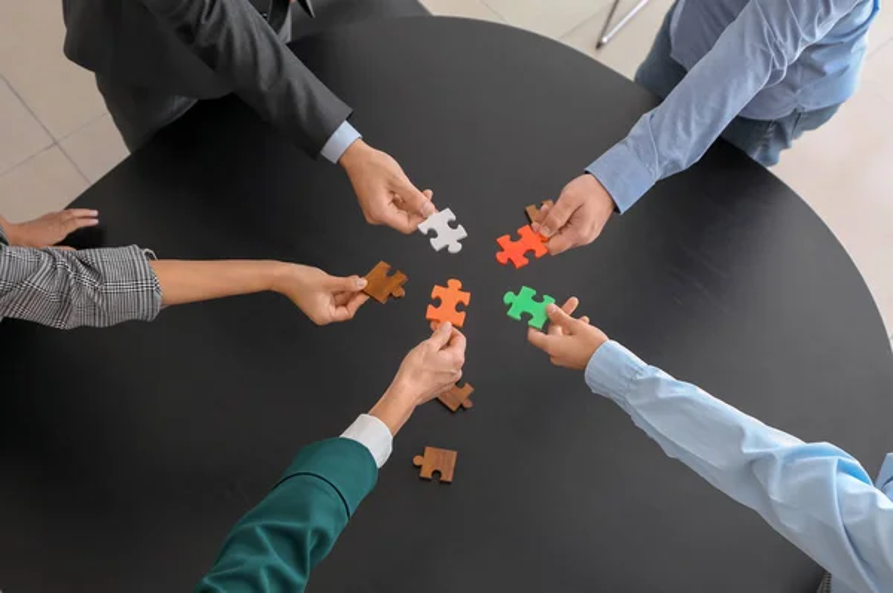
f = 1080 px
<question>The orange puzzle piece at (521, 248) — depth? (Unit: feet) A rough figure will do. Digits only.</question>
<answer>4</answer>
